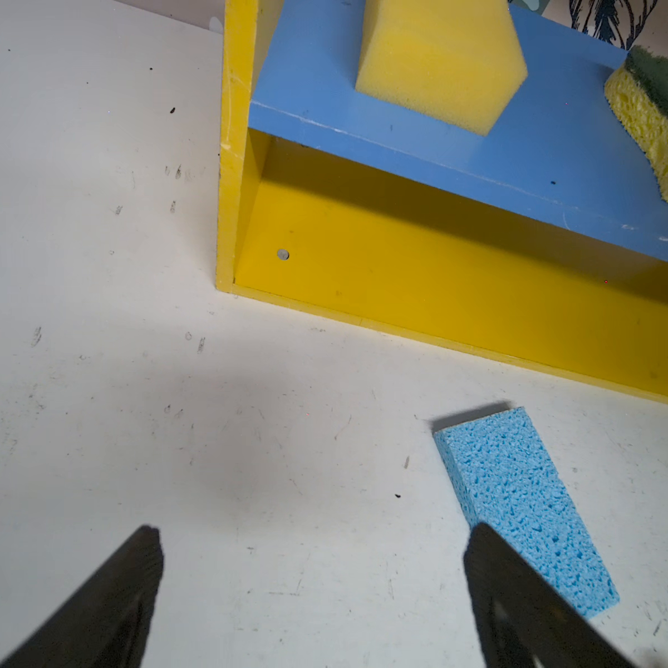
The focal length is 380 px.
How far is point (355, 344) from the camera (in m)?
0.29
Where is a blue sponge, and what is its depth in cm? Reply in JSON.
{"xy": [511, 492], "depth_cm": 24.6}
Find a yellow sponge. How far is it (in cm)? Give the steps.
Location: (441, 63)
Opposite edges: (359, 67), (525, 67)
Size in the image = 525 - 359 = 166 px
Physical size ≈ 7.4 cm
Distance = focal length × physical size / size in the image = 380 × 7.4 / 166 = 16.9 cm
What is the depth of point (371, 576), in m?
0.22
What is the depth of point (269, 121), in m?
0.16
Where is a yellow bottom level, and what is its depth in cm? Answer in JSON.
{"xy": [419, 263], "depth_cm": 32.4}
